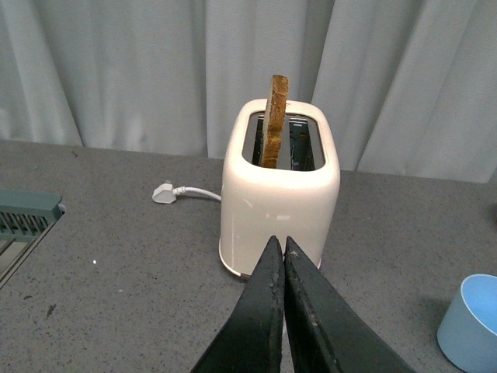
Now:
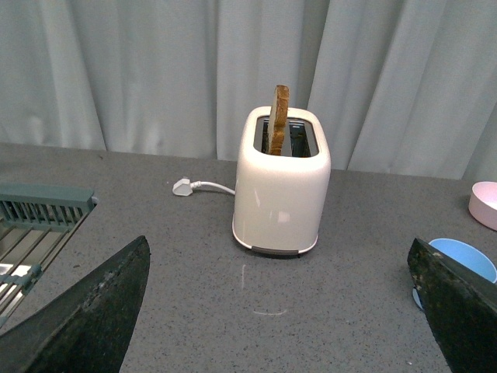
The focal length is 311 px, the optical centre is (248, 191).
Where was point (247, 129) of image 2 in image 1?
[236, 131]
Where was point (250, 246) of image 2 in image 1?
[239, 274]
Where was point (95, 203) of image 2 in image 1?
[62, 212]
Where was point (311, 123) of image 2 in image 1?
[315, 120]
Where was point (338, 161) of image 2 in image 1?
[346, 161]
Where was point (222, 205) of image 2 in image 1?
[210, 215]
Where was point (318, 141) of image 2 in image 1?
[324, 146]
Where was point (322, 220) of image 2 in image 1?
[327, 235]
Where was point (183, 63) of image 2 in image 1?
[165, 45]
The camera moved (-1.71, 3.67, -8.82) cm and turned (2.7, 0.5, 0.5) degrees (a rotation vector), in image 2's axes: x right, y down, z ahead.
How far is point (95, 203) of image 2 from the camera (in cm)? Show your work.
In image 1: (62, 212)
Lens distortion: small
Without the rotation = (62, 212) rotated by (-2.7, -0.5, -0.5) degrees = (58, 229)
Disparity in x = 58 - 95 = -37 px
Pixels from centre = 58 - 248 = -190 px
Depth = (focal length * move right - pixels from centre * move ahead) / disparity = (311 * (-1.71) - (-190) * (-8.82)) / (-37) = (-531.81 - 1675.8) / (-37) = -2207.61 / (-37) = 59.7 cm
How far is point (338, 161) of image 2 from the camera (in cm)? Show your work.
In image 1: (346, 161)
Lens distortion: small
Without the rotation = (346, 161) rotated by (-2.7, -0.5, -0.5) degrees = (342, 175)
Disparity in y = 175 - 161 = 14 px
Pixels from centre = 175 - 191 = -16 px
Depth = (focal length * move down - pixels from centre * move ahead) / disparity = (311 * 3.67 - (-16) * (-8.82)) / 14 = (1141.37 - 141.12) / 14 = 1000.25 / 14 = 71.4 cm
